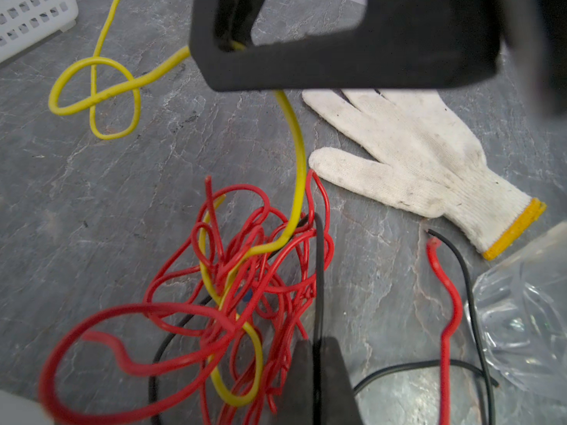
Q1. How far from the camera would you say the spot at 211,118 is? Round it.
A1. The spot at 211,118 sits about 24 cm away.

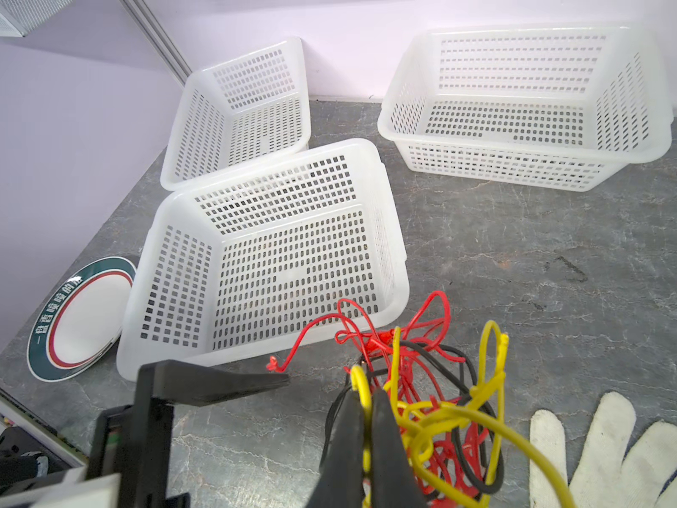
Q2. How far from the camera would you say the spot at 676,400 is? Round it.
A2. The spot at 676,400 sits about 27 cm away.

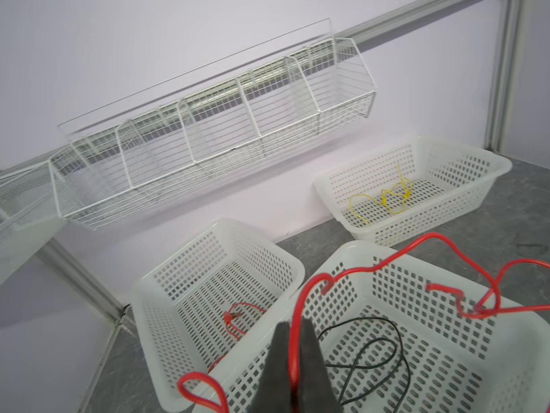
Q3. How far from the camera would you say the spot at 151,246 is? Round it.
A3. The spot at 151,246 sits about 64 cm away.

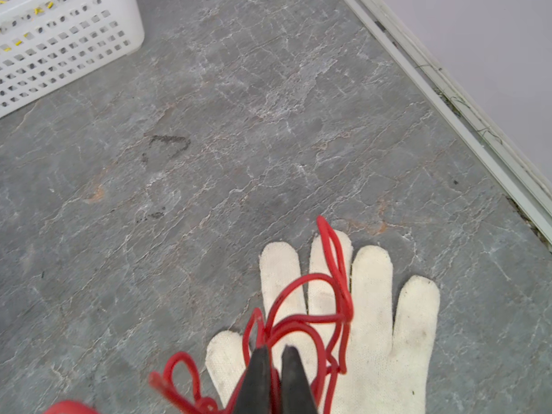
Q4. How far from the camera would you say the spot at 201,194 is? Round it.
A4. The spot at 201,194 sits about 27 cm away.

